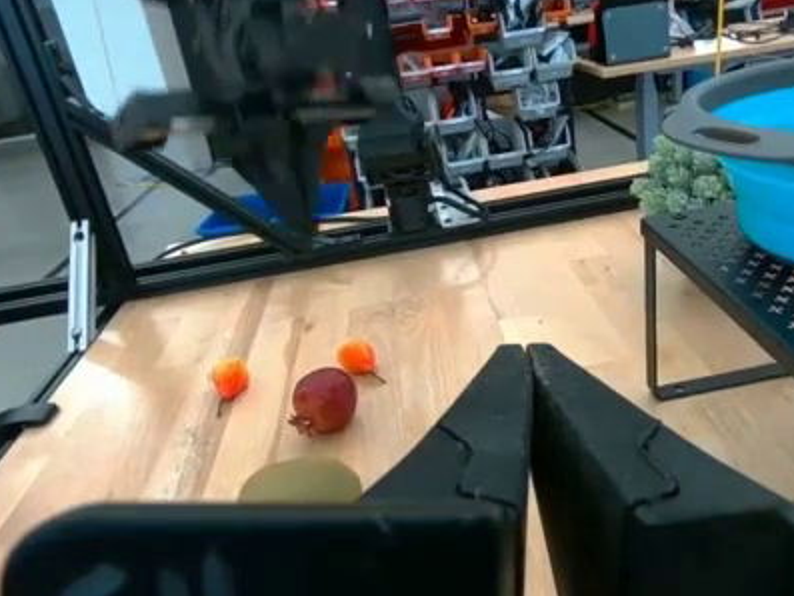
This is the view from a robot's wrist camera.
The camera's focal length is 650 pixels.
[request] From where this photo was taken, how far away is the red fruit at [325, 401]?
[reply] 466mm
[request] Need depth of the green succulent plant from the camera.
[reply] 548mm
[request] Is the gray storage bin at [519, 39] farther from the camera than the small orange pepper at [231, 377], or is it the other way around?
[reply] the gray storage bin
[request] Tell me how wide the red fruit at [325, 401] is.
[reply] 45mm
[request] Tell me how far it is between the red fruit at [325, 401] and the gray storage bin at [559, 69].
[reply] 2035mm
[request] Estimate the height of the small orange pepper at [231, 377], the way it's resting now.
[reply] 24mm
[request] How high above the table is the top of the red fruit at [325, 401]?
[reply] 41mm
